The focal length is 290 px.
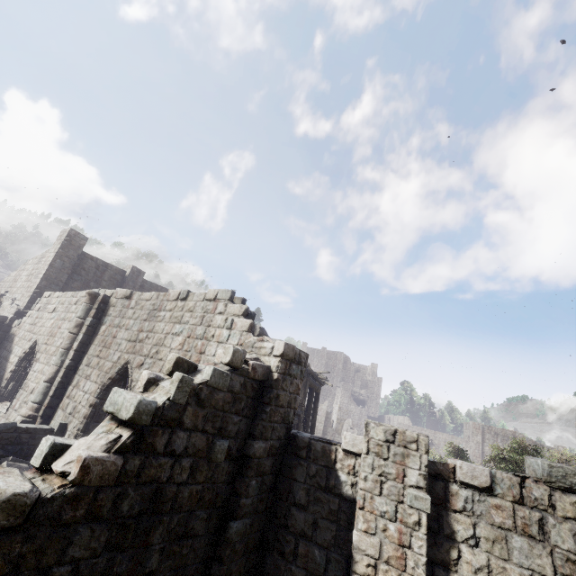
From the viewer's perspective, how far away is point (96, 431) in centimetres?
445

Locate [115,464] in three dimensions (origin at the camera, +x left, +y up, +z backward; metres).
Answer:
(2.41, -2.47, -4.02)

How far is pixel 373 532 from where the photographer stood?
5.59 meters

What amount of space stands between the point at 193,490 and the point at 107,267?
2210 centimetres

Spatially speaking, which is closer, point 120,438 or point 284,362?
point 120,438

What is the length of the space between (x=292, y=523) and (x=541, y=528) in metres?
4.72

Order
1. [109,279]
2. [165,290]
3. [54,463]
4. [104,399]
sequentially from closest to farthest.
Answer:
[54,463] → [104,399] → [109,279] → [165,290]

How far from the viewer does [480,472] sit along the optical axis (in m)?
5.79

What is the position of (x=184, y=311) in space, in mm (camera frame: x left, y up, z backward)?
(3542, -813, -9812)

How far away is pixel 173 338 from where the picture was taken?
31.0 ft

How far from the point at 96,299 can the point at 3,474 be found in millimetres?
10557

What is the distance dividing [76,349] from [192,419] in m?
9.47

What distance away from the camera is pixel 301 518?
6.32 metres

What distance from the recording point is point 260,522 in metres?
6.23

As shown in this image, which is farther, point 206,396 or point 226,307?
point 226,307

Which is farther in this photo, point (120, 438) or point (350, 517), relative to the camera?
point (350, 517)

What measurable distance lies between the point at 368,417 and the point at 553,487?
2521 inches

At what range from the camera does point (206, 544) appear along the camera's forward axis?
5.38 metres

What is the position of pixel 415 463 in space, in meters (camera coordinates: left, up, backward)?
(-2.59, -3.58, -5.86)

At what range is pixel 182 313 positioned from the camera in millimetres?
9812

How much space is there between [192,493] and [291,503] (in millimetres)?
2552

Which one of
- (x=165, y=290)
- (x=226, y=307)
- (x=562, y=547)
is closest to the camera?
(x=562, y=547)

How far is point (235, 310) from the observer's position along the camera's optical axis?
341 inches
